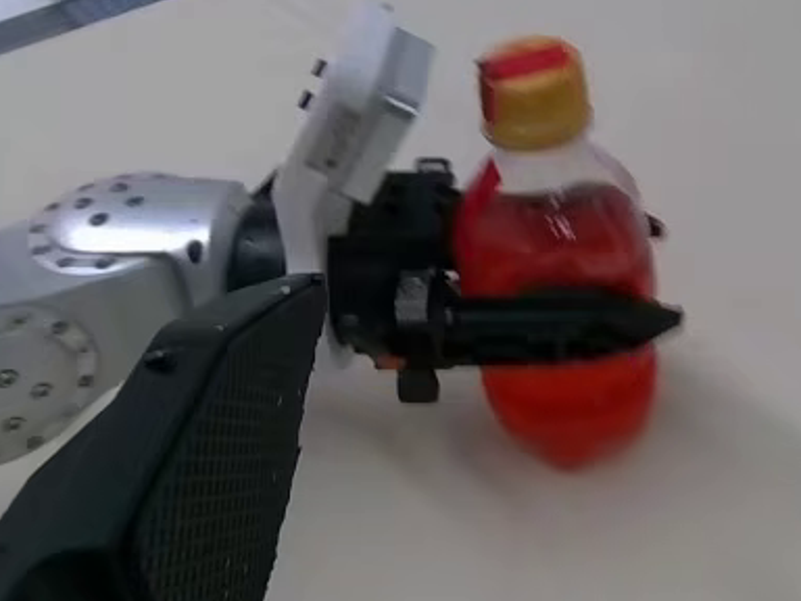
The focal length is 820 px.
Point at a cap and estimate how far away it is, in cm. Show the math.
Location: (535, 86)
Edge pixels: (523, 38), (542, 149)
Size in pixels = √((542 − 523)² + (149 − 38)²) = 113 px
Real size ≈ 3.1 cm
Distance from the camera = focal length × real size / size in pixels = 820 × 3.1 / 113 = 22.5 cm
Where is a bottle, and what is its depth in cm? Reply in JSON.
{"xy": [560, 270], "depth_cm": 24.0}
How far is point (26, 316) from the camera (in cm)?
22.6
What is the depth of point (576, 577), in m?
0.27
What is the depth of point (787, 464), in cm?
29.1
